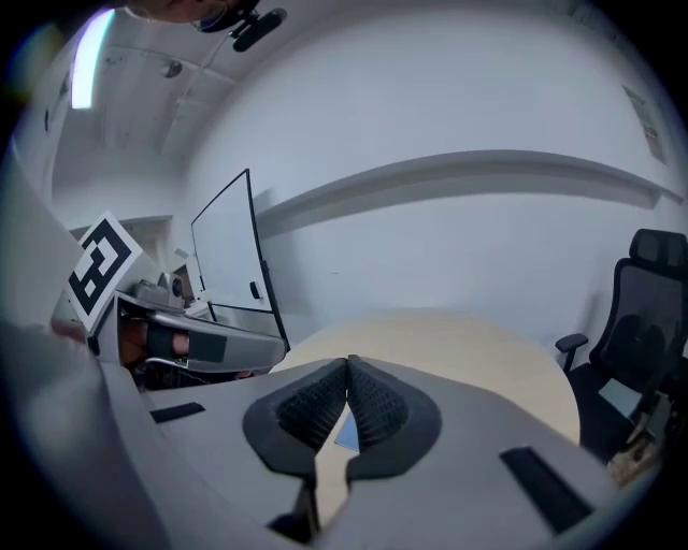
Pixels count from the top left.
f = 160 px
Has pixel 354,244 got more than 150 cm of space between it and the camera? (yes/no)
No
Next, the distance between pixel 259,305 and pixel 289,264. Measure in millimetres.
~412 mm
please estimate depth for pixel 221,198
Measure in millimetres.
~1052 mm
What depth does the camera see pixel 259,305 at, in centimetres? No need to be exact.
~106 cm
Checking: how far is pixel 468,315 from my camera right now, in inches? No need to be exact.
~29 in
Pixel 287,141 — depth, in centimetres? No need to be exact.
~91 cm
